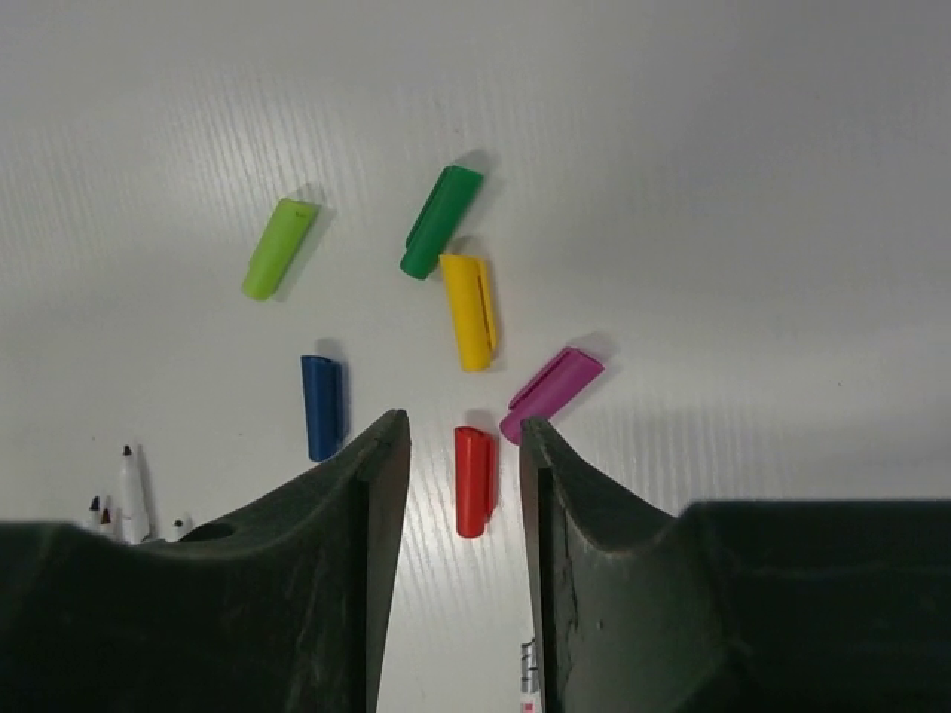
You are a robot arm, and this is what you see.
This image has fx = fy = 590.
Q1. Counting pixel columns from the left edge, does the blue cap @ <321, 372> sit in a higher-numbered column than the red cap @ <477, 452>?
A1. no

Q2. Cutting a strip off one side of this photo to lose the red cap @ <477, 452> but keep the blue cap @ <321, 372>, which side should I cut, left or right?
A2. right

